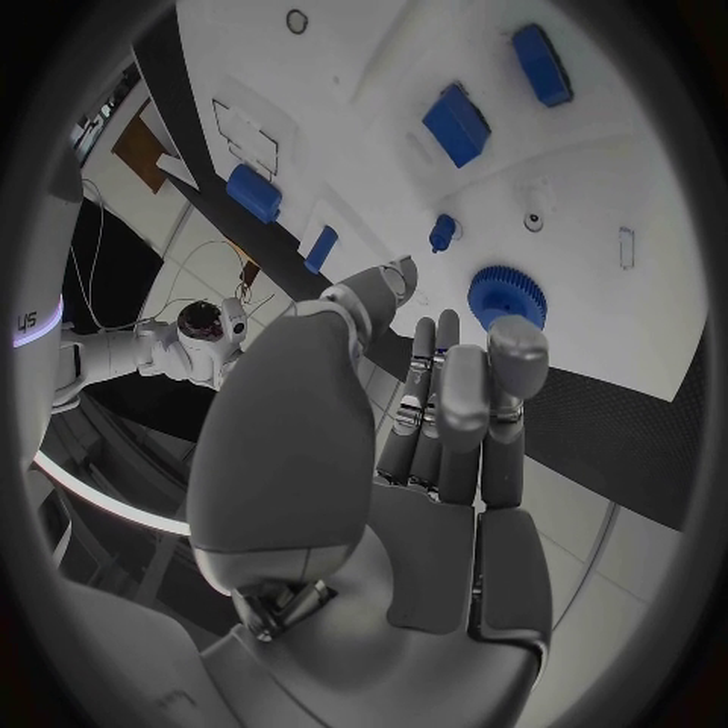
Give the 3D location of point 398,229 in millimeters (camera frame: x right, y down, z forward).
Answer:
(25, -88, 151)

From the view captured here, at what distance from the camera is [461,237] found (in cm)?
12.0

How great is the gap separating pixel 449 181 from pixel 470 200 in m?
0.02

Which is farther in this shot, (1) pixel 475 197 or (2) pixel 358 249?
(2) pixel 358 249

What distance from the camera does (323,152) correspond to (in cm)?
11.6

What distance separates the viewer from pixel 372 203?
14.1 cm

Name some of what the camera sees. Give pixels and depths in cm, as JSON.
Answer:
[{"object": "blue gear", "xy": [508, 296], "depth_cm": 11.7}]

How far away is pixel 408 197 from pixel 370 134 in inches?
1.60

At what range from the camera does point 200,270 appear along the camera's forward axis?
1.02 m

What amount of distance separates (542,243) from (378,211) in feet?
0.38

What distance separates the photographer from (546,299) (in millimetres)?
108

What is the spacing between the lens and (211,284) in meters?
1.08

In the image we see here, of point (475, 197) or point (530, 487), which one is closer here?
point (475, 197)

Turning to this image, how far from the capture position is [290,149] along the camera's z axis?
12.5 cm

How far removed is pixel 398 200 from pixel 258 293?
4.882ft

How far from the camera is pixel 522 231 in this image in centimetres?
8.6

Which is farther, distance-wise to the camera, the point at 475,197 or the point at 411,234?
the point at 411,234

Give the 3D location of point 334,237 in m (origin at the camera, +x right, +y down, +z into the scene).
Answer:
(-0.031, -0.098, 0.179)
